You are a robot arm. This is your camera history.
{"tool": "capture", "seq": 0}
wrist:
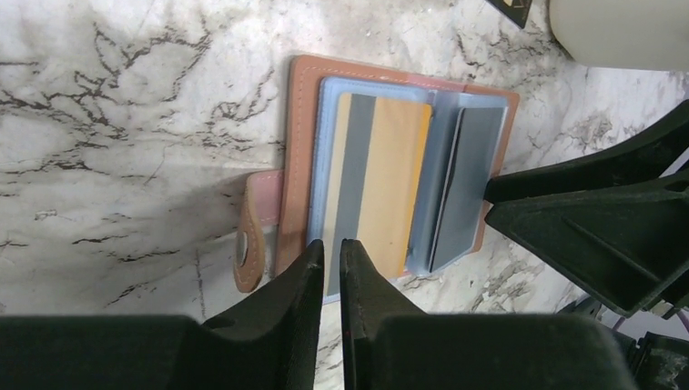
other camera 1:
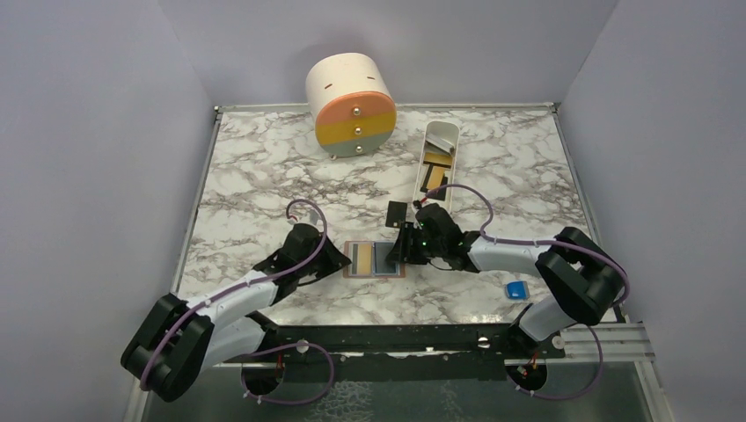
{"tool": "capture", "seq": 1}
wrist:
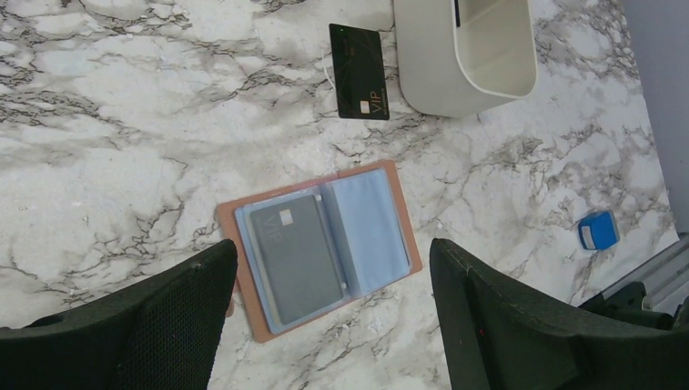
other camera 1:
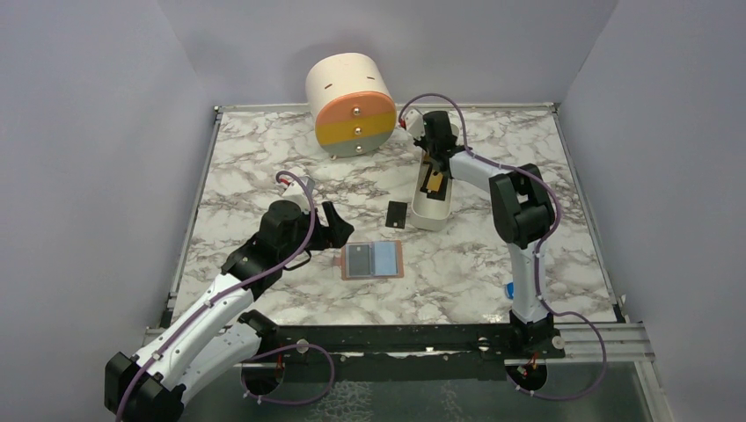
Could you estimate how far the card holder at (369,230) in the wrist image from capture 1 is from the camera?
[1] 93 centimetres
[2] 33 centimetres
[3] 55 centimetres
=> 2
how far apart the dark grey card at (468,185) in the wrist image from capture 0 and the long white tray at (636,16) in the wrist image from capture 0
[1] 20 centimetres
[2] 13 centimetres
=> 2
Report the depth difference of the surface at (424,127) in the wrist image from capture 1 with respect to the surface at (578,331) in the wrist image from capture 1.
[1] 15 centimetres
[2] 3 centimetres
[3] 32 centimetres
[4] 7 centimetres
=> 3
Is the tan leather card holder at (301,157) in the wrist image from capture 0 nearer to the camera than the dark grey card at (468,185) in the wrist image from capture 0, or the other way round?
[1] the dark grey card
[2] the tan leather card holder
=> 2
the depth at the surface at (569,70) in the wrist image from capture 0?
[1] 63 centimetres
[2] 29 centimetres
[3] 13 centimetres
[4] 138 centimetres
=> 2
